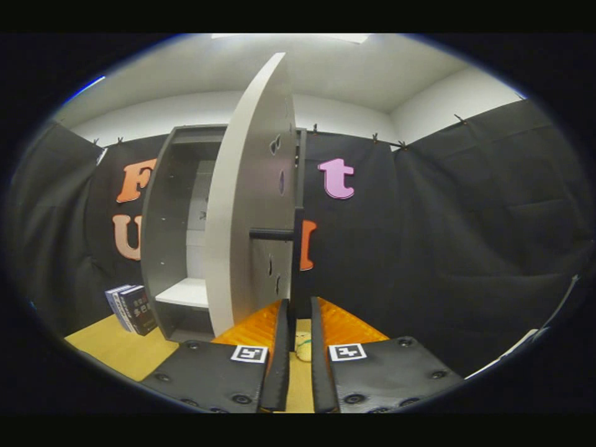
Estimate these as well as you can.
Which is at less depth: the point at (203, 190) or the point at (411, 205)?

point at (203, 190)

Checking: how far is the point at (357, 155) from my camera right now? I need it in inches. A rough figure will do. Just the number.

44

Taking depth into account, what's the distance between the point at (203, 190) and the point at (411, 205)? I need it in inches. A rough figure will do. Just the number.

42

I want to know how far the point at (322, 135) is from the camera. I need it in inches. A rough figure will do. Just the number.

44

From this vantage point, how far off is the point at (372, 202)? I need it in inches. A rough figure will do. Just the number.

43

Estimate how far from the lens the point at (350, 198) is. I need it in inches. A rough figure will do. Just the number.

42

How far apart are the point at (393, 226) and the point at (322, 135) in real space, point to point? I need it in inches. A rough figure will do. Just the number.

29

